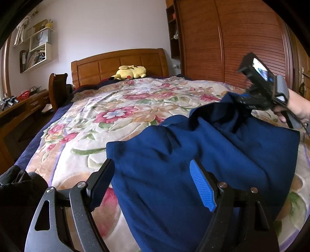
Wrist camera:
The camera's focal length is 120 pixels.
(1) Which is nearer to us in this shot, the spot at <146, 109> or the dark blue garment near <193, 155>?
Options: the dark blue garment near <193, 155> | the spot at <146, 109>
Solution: the dark blue garment near <193, 155>
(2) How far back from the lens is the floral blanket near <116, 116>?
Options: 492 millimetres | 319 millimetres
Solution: 492 millimetres
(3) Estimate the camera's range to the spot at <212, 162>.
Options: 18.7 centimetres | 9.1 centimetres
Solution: 18.7 centimetres
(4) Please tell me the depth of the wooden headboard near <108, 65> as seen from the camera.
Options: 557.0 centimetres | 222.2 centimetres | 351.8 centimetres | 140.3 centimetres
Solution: 140.3 centimetres
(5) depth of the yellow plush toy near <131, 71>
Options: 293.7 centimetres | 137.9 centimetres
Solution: 137.9 centimetres
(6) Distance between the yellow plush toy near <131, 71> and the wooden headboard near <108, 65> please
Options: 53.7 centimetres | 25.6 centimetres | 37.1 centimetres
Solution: 37.1 centimetres
